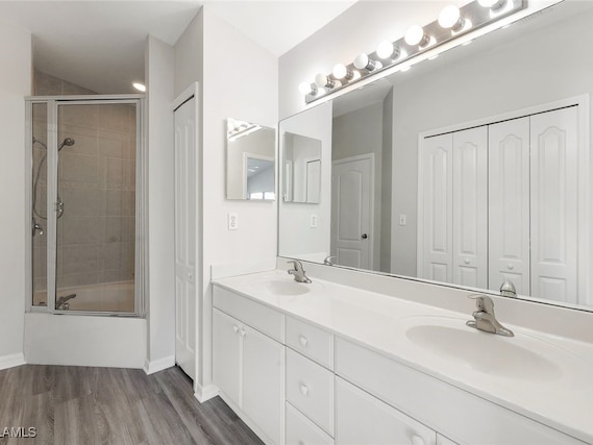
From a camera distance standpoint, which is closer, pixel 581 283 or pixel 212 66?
pixel 581 283

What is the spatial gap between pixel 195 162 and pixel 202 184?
18 cm

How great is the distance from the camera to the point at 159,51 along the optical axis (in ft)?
7.21

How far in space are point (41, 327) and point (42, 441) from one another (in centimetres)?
103

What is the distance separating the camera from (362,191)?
1.64 meters

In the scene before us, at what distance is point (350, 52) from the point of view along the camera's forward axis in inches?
67.5

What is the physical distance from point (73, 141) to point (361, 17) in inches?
93.2

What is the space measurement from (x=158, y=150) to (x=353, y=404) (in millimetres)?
2103

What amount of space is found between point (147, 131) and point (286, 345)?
6.18 ft

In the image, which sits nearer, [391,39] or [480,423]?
[480,423]

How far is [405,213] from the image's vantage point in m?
1.43

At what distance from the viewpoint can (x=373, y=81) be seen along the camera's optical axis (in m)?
1.59

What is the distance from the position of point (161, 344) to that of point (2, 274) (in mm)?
1248

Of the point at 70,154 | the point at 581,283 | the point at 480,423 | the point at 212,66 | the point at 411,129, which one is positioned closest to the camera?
the point at 480,423

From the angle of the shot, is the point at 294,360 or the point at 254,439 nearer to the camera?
the point at 294,360

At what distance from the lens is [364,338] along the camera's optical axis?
0.95 metres

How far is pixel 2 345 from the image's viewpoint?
2111 mm

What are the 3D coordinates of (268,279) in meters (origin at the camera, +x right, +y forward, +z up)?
(-0.18, 1.86, -0.37)

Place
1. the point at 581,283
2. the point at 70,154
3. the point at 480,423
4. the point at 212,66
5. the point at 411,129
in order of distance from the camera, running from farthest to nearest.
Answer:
the point at 70,154, the point at 212,66, the point at 411,129, the point at 581,283, the point at 480,423

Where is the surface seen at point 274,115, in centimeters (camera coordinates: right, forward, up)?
(-17, 217, 81)

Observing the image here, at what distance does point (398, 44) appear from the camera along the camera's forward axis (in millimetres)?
1441

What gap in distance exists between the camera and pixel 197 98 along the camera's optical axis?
1.80 m

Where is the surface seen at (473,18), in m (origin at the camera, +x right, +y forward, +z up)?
(0.73, 1.18, 0.84)
